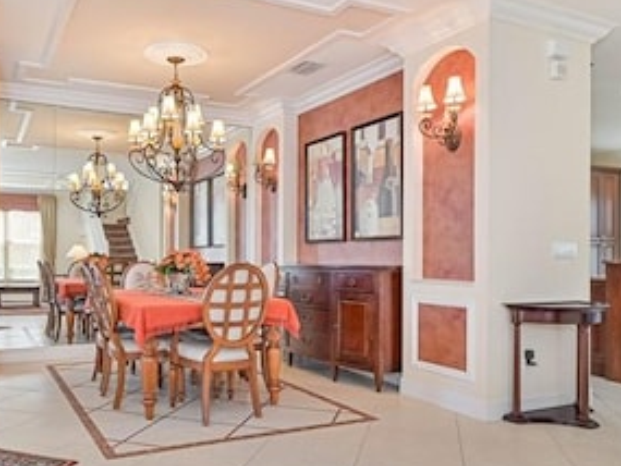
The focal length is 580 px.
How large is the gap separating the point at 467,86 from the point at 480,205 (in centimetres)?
83

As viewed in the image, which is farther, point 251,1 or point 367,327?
point 367,327

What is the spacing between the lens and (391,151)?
5.15 m

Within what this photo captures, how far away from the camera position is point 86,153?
5.93 metres

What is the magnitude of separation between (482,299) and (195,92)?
11.6 feet

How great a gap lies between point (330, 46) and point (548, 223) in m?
2.07

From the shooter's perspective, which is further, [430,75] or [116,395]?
[430,75]

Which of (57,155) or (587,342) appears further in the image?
(57,155)

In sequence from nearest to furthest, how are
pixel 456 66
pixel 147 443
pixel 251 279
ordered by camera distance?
pixel 147 443
pixel 251 279
pixel 456 66

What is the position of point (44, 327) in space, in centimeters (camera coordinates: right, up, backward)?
(-269, -96, -546)

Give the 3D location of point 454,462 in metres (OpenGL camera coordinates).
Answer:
(0.69, -1.16, -3.03)

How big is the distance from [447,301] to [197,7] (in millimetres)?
2626

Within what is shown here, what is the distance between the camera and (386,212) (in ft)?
17.1

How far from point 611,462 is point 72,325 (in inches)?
173

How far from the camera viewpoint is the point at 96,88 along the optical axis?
5493 mm

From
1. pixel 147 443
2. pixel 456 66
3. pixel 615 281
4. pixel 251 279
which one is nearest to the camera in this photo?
pixel 147 443

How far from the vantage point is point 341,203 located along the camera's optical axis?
5720mm

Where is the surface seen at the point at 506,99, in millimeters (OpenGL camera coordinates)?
(1217, 854, -4109)

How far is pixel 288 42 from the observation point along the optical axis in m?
4.61

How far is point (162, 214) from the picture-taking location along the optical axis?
20.2 ft

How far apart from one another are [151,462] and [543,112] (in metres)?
3.39

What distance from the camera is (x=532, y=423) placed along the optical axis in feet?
12.7

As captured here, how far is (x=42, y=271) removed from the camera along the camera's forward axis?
5.34m
